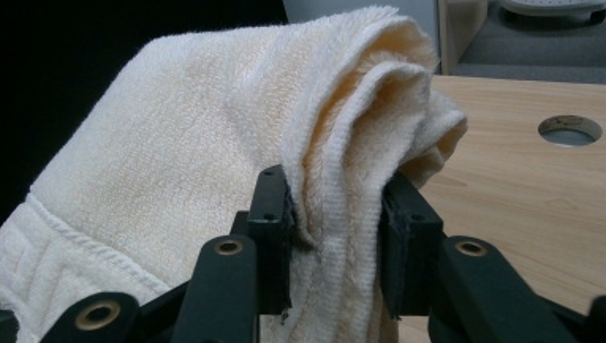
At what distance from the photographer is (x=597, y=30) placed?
4.469 feet

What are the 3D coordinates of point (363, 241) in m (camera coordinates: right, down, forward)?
(0.014, 0.016, 0.082)

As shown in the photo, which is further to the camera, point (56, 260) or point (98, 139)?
point (98, 139)

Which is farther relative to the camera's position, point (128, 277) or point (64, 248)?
point (64, 248)

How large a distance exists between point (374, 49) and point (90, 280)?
10.6 cm

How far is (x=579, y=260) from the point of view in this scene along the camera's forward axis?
0.25m

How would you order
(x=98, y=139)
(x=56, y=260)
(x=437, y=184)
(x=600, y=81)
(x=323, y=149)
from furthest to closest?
(x=600, y=81) > (x=437, y=184) > (x=98, y=139) > (x=56, y=260) > (x=323, y=149)

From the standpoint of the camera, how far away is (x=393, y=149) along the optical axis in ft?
0.28

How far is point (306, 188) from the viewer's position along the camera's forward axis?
83 millimetres

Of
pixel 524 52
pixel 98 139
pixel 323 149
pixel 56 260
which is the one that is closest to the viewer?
pixel 323 149

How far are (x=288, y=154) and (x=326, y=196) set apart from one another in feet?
0.05

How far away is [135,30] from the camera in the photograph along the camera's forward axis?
102.2cm

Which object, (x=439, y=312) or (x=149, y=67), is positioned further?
(x=149, y=67)

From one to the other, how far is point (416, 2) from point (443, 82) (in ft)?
3.35

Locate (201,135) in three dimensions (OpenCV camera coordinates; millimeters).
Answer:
(-32, -12, 109)

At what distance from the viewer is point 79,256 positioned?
11.3 cm

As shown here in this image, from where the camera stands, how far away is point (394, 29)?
0.09 m

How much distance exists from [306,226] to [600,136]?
0.37 m

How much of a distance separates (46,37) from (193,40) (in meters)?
0.98

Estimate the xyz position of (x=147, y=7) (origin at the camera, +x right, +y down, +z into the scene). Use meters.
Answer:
(-0.472, -0.501, 1.033)

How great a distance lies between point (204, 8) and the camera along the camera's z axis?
3.848 feet

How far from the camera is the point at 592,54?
4.166 ft

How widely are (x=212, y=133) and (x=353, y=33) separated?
0.167ft
